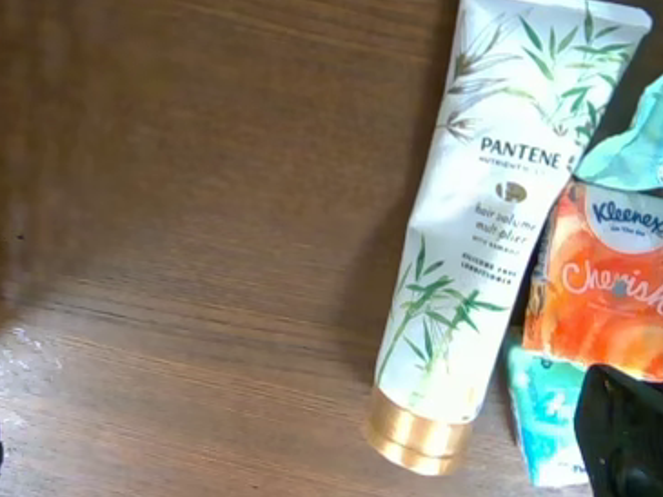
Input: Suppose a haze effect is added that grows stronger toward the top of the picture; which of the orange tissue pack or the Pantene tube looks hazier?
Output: The Pantene tube
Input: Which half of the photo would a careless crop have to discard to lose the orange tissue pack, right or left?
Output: Right
